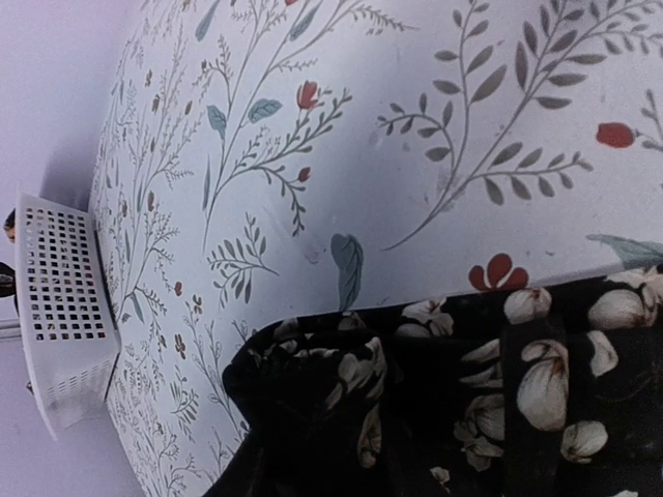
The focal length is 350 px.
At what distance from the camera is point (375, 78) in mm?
104

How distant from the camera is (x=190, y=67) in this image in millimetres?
192

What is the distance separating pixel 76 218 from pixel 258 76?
0.351m

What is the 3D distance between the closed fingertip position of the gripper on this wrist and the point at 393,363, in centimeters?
2.5

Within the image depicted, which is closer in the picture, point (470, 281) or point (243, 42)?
point (470, 281)

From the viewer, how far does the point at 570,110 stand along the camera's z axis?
2.63 inches

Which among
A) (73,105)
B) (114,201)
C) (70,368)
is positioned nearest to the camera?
(70,368)

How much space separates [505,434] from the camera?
0.063 meters

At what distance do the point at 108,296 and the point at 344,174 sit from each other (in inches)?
14.19

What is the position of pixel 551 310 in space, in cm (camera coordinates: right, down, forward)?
(5.0, 1.5, 6.8)

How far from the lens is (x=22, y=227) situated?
27.8 cm

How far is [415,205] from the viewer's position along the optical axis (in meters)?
0.097

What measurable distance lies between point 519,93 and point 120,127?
0.351m

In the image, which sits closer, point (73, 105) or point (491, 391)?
point (491, 391)

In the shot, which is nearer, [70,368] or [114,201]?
[70,368]

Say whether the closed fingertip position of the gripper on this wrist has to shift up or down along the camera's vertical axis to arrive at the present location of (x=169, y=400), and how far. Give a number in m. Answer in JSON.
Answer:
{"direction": "down", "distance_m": 0.070}

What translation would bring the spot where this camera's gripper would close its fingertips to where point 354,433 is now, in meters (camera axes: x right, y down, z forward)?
(0.006, -0.008, -0.021)

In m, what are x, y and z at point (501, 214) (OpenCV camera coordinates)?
(0.043, -0.007, 0.081)

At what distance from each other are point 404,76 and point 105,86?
0.425 meters

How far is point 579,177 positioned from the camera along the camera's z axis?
0.220 feet

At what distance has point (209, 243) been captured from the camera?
17.5 centimetres

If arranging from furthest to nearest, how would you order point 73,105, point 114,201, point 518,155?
1. point 73,105
2. point 114,201
3. point 518,155

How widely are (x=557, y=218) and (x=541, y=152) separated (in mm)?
16

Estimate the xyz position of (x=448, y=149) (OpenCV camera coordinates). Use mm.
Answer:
(32, -25, 90)

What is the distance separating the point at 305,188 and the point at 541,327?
3.54 inches

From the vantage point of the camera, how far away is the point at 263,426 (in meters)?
0.069

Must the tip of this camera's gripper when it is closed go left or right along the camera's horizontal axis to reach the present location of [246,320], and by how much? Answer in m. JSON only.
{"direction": "left", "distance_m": 0.038}
